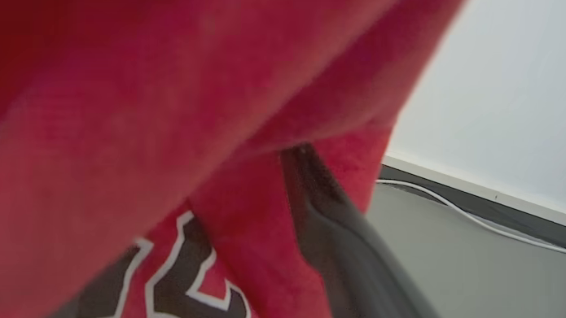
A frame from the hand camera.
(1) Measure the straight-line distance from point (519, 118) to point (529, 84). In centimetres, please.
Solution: 4.9 centimetres.
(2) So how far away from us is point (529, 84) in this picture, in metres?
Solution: 0.581 metres.
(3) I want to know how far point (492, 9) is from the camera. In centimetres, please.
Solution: 55.4 centimetres.
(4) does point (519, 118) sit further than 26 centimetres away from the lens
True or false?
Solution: True.
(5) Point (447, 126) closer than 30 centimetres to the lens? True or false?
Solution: False.
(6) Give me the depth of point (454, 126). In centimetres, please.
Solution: 66.5 centimetres.
